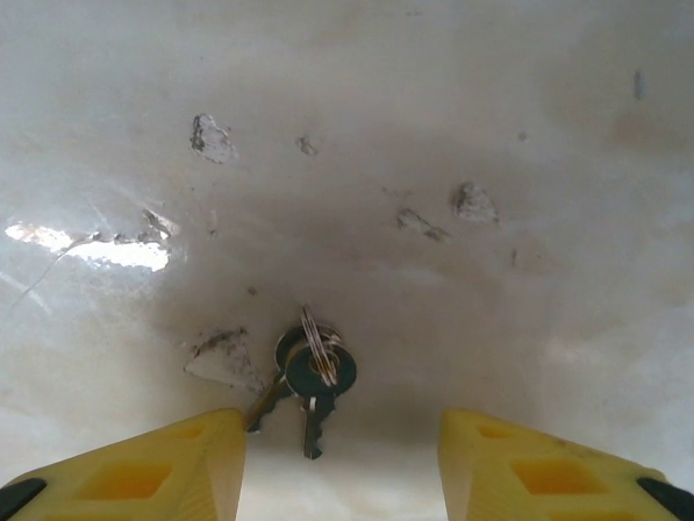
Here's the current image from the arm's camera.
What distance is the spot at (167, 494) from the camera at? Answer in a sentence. Measured from the camera, the spot at (167, 494) is 6.1 cm away.
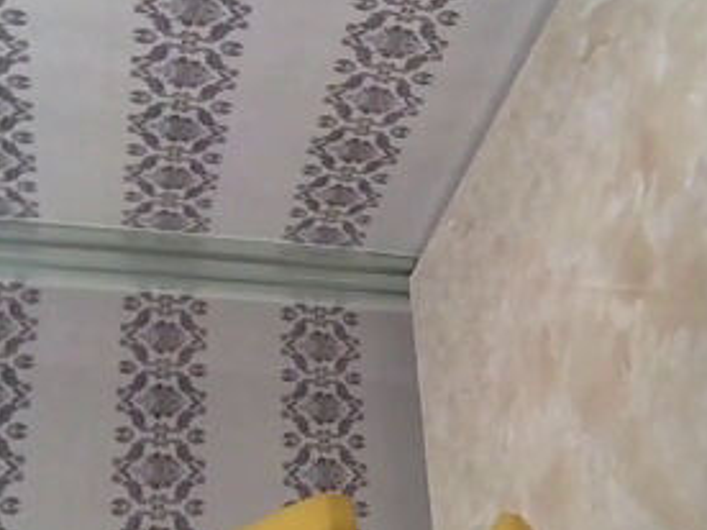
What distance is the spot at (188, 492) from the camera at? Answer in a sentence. Measured from the camera, the spot at (188, 492) is 80.2 cm away.
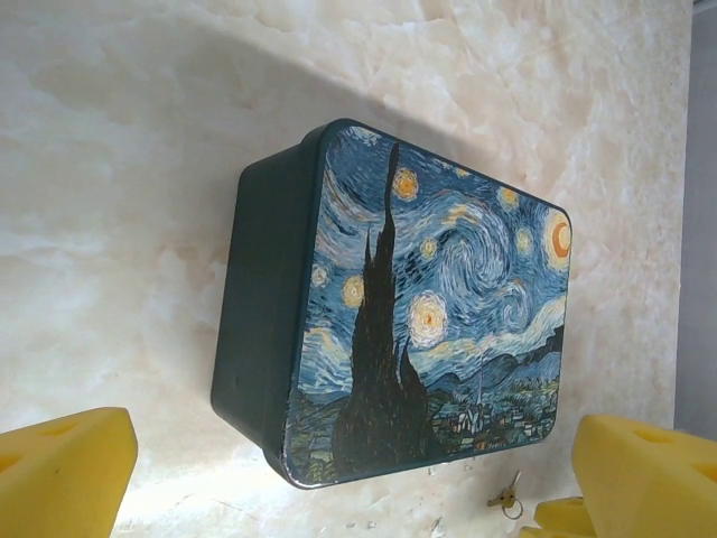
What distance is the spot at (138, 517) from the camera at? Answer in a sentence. Measured from the camera, the spot at (138, 517) is 18.5 cm away.
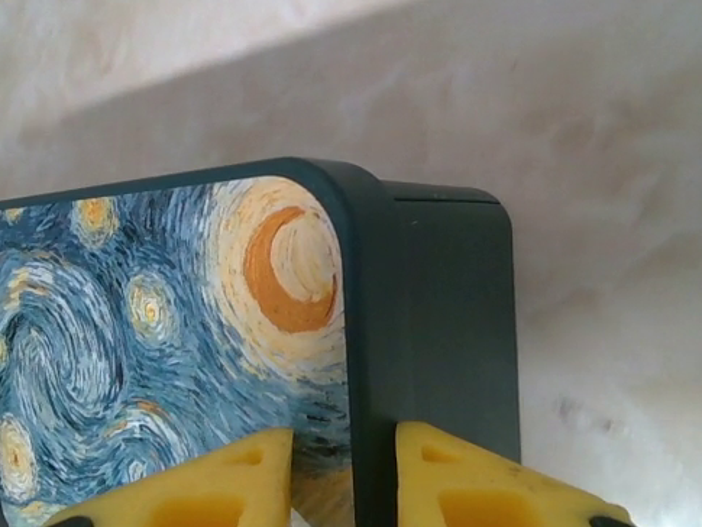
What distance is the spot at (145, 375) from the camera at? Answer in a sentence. Measured from the camera, the spot at (145, 375) is 11.1 cm away.
